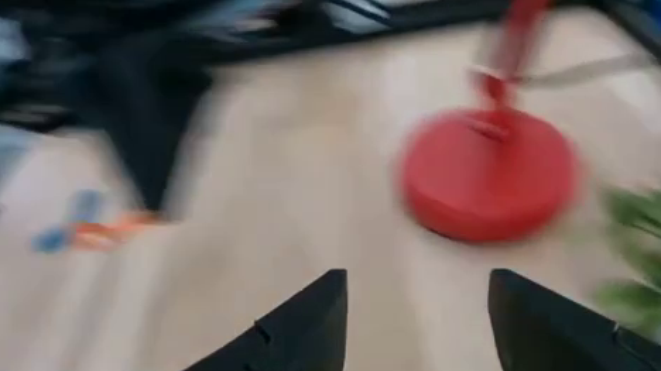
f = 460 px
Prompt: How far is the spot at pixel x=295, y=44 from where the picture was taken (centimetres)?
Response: The depth is 60.5 centimetres.

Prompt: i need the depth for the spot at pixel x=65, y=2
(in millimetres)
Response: Its depth is about 209 millimetres.

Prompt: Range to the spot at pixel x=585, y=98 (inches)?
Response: 17.1 inches or so.

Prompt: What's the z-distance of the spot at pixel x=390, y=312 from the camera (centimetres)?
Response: I'd estimate 30.5 centimetres.

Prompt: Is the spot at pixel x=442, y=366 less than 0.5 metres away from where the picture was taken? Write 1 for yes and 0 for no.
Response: 1

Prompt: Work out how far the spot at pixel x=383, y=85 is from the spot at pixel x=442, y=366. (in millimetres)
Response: About 335 millimetres.

